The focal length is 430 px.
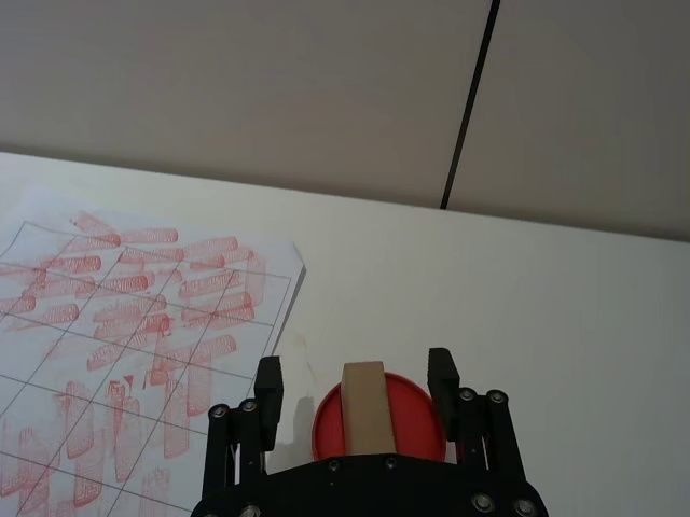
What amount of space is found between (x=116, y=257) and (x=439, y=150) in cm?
23.0

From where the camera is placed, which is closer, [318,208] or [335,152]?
[318,208]

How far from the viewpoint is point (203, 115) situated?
32.3 cm

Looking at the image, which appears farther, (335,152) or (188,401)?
(335,152)

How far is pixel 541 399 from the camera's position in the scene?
8.87 inches

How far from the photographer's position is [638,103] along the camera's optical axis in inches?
10.14

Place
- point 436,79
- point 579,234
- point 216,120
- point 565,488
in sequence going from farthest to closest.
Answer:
point 216,120, point 579,234, point 436,79, point 565,488

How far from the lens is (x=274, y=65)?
0.937 feet

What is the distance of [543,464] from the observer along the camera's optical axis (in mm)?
204

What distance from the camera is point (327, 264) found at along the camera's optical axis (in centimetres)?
27.2

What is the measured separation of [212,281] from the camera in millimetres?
262

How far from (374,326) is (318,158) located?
0.485 ft

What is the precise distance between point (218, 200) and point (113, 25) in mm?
138

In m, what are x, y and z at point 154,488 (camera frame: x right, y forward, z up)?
(-0.088, 0.192, -0.106)

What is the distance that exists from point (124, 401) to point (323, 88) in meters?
0.23

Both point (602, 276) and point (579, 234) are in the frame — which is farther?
point (579, 234)

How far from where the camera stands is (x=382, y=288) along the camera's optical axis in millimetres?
264

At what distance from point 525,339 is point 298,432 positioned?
139 mm

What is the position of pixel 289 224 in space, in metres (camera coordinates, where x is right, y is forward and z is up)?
(-0.040, 0.291, 0.023)

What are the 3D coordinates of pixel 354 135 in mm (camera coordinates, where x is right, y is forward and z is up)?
(5, 309, 90)

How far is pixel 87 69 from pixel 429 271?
0.29 meters

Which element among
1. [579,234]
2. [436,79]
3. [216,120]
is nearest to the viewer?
[436,79]

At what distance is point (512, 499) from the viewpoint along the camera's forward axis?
9.8cm
